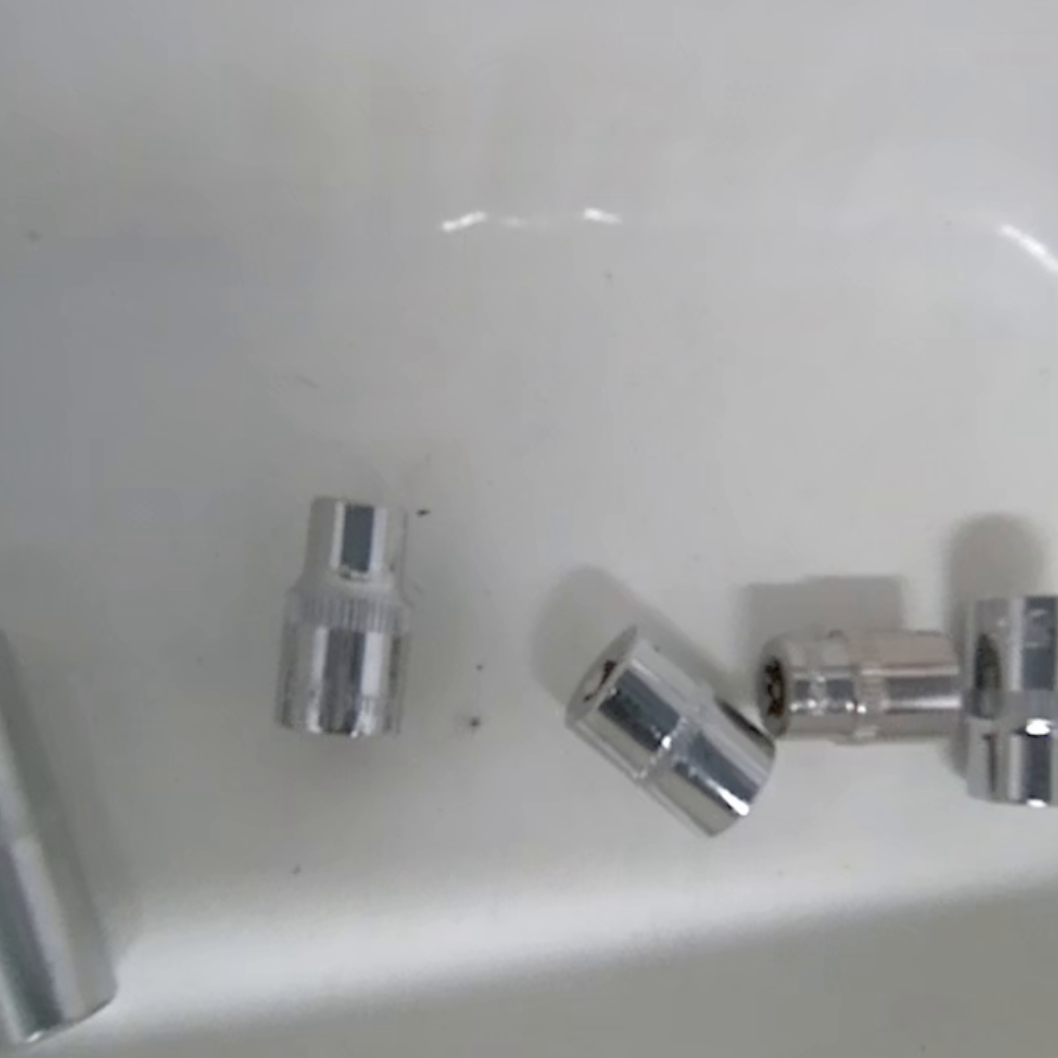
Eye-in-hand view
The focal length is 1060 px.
Estimate the camera's range to the short socket seen at [344, 639]. Answer in a sentence.
In this image, the depth of the short socket seen at [344, 639] is roughly 14.9 centimetres.
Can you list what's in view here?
There are four short shiny metal sockets and part of a longer metal cylinder on a pale, smooth surface.
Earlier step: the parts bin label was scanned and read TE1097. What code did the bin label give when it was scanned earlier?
TE1097
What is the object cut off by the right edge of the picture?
A shiny metal socket
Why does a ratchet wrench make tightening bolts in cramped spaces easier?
It turns the bolt in one direction and swings back freely, so you don't have to lift it off between strokes.
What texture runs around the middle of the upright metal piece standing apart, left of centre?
It has a band of fine ridges, like knurling.
